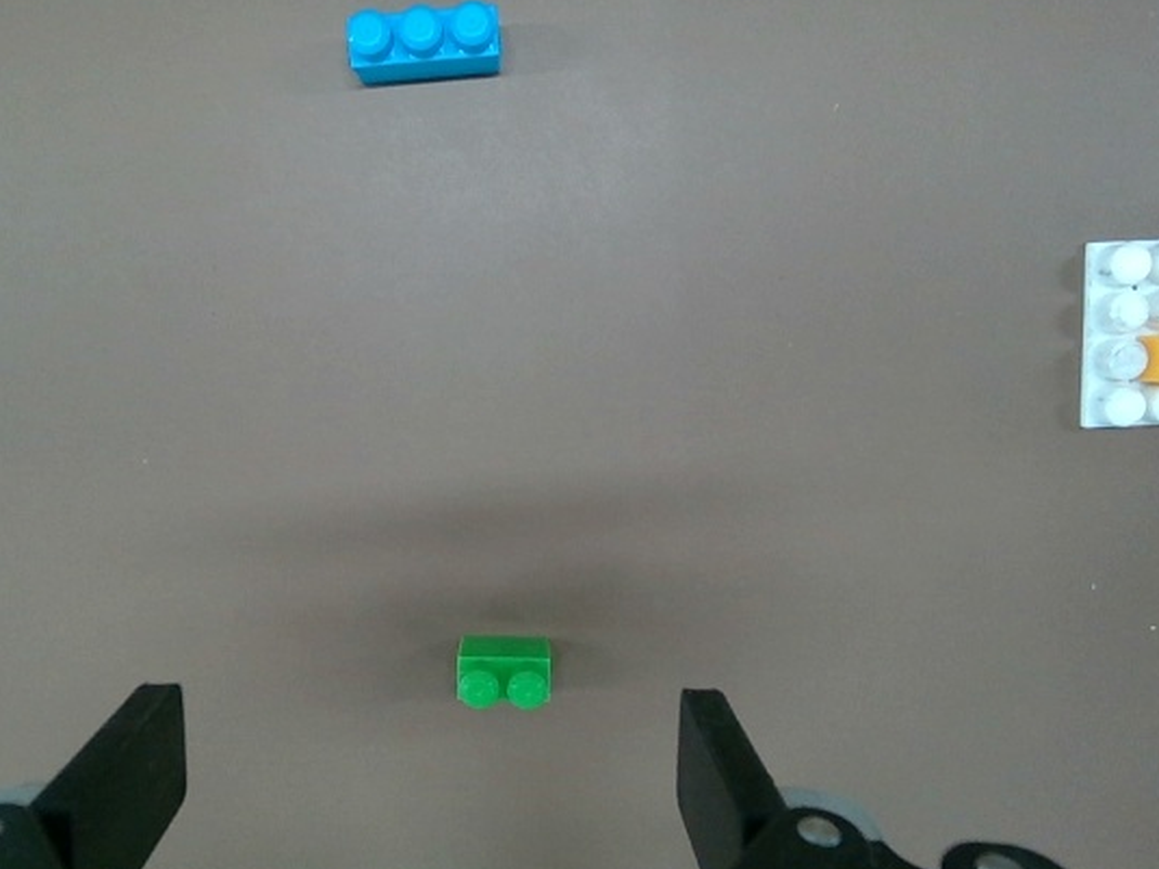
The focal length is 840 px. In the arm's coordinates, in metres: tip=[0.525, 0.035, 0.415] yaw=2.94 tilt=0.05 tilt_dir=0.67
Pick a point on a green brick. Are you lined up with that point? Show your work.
Green brick: pixel (503, 670)
Where the gripper would land: (492, 405)
Error right in the picture ~ 0.004 m
Error up in the picture ~ -0.172 m
Picture right, in the arm's axes = (cos(yaw), sin(yaw)) = (cos(2.94), sin(2.94)) = (-0.980, 0.200)
Picture up, in the arm's axes = (-sin(yaw), cos(yaw)) = (-0.200, -0.980)
Move = error right * picture right + error up * picture up = 0.004 * (-0.980, 0.200) + (-0.172) * (-0.200, -0.980) = (0.030, 0.169) m
Target = tip + move = (0.525, 0.035) + (0.030, 0.169) = (0.555, 0.204) m
Distance to move = sqrt(0.030**2 + 0.169**2) = 0.172 m
Lined up (within 0.02 m)? 0.172 >= 0.02, so no
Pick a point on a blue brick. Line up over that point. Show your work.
Blue brick: pixel (421, 40)
Where the gripper would land: (492, 405)
Error right in the picture ~ -0.037 m
Error up in the picture ~ 0.231 m
Picture right, in the arm's axes = (cos(yaw), sin(yaw)) = (cos(2.94), sin(2.94)) = (-0.980, 0.200)
Picture up, in the arm's axes = (-sin(yaw), cos(yaw)) = (-0.200, -0.980)
Move = error right * picture right + error up * picture up = -0.037 * (-0.980, 0.200) + 0.231 * (-0.200, -0.980) = (-0.010, -0.234) m
Target = tip + move = (0.525, 0.035) + (-0.010, -0.234) = (0.515, -0.199) m
Distance to move = sqrt((-0.010)**2 + (-0.234)**2) = 0.234 m
Already lined up (within 0.02 m)? 0.234 >= 0.02, so no
